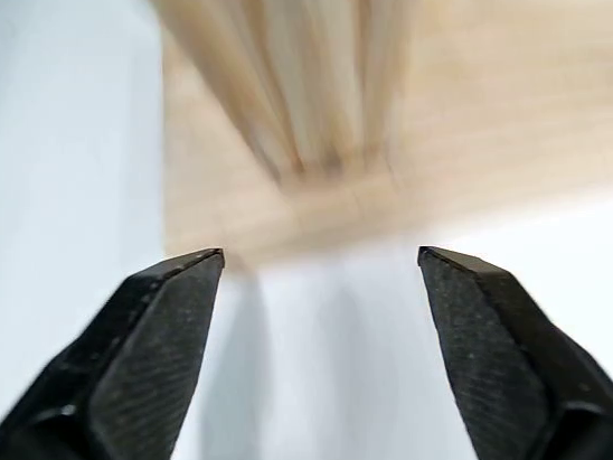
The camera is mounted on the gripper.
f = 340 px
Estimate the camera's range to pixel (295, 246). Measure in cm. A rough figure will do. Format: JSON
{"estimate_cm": 12}
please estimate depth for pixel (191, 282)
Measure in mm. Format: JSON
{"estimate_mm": 82}
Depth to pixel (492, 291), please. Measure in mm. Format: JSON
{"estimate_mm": 63}
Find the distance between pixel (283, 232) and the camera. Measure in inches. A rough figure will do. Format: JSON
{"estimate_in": 5}
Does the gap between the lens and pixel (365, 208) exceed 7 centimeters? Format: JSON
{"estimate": true}
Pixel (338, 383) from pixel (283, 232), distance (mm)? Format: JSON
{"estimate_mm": 54}
